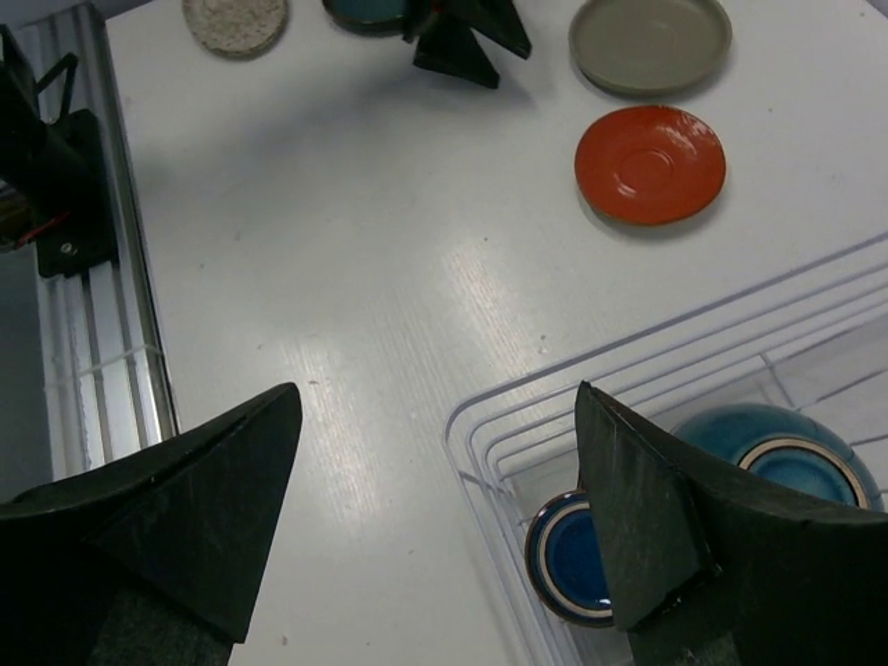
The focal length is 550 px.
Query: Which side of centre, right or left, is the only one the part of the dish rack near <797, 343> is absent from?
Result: left
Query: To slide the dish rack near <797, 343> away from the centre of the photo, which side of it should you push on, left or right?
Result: left
